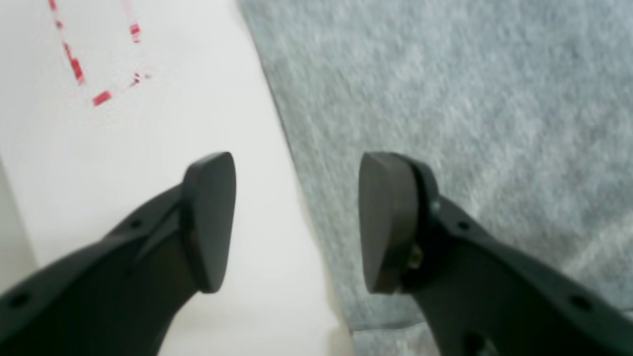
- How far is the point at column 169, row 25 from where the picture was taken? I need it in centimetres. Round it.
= 25
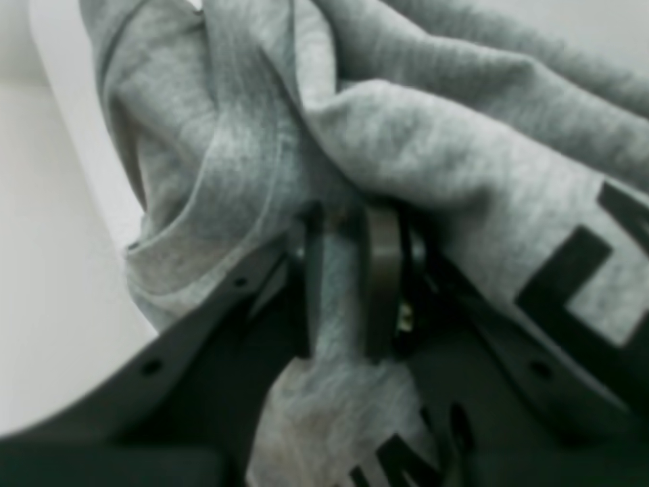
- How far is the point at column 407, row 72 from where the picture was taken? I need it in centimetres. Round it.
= 10
